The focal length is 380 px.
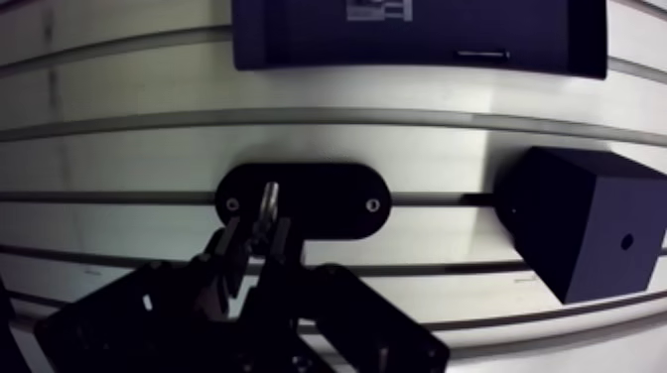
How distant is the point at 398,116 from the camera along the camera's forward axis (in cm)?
21.9

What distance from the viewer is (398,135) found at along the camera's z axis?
0.22 metres

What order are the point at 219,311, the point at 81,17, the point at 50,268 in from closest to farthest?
the point at 219,311 < the point at 81,17 < the point at 50,268

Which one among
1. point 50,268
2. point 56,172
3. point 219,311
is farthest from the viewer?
point 50,268

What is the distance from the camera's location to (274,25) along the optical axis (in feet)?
0.61

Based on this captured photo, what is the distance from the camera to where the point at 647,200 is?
155mm

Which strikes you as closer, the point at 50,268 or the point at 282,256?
the point at 282,256

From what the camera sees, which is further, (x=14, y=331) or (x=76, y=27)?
(x=14, y=331)

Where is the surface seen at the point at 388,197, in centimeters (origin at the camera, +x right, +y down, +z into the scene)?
(3.4, 0.1, 21.8)

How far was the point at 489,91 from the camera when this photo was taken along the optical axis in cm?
20.6

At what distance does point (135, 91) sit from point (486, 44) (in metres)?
0.21

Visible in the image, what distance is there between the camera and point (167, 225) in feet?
0.77

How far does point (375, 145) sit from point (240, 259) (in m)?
0.10

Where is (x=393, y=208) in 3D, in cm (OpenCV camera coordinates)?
(3.9, 0.7, 23.1)

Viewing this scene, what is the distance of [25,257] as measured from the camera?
248 mm

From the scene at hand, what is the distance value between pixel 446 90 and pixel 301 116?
0.09 m

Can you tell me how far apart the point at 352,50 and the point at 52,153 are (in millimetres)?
218

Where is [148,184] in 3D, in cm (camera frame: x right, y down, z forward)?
(-11.7, -0.8, 22.6)

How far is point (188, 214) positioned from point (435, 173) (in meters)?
0.16

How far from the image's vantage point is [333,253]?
24.2 centimetres

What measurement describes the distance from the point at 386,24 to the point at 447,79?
0.05 m

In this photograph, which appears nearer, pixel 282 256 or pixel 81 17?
pixel 282 256

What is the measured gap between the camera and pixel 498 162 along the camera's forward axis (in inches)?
8.72
